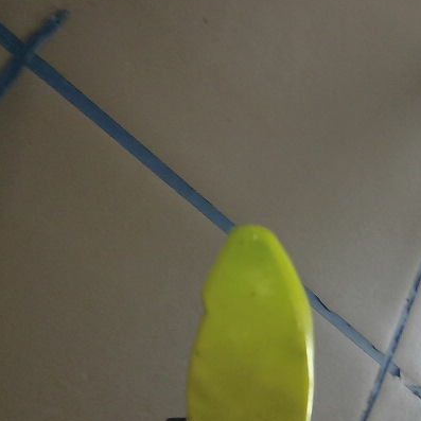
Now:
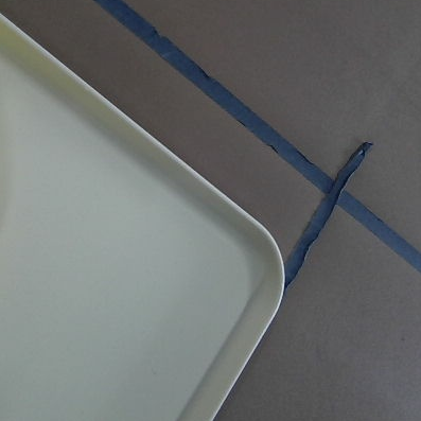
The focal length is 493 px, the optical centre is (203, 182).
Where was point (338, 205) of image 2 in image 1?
[28, 67]
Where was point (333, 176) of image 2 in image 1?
[22, 38]
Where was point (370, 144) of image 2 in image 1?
[67, 13]
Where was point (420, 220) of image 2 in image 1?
[124, 95]
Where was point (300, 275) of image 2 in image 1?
out of view
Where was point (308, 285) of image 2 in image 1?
out of view
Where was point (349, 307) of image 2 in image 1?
[36, 168]
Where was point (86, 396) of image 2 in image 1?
out of view
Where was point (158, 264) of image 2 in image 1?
out of view
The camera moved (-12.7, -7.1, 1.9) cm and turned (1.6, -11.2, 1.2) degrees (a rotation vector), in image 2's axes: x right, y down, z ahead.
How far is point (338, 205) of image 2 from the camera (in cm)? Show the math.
Match in image 1: (28, 67)
Lens distortion: small
Corrected for the turn = (28, 67) rotated by (-1.6, 11.2, -1.2) degrees = (129, 89)
Shift in x = 129 - 338 = -209 px
Pixels from centre = 129 - 203 = -74 px
Depth = (focal length · move right - pixels from centre · move ahead) / shift = (493 · (-12.7) - (-74) · 1.9) / (-209) = (-6261.1 - (-140.6)) / (-209) = -6120.5 / (-209) = 29.3 cm
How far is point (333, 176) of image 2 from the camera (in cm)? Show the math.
Match in image 1: (22, 38)
Lens distortion: small
Corrected for the turn = (22, 38) rotated by (-1.6, 11.2, -1.2) degrees = (124, 62)
Shift in x = 124 - 333 = -209 px
Pixels from centre = 124 - 203 = -79 px
Depth = (focal length · move right - pixels from centre · move ahead) / shift = (493 · (-12.7) - (-79) · 1.9) / (-209) = (-6261.1 - (-150.1)) / (-209) = -6111 / (-209) = 29.2 cm
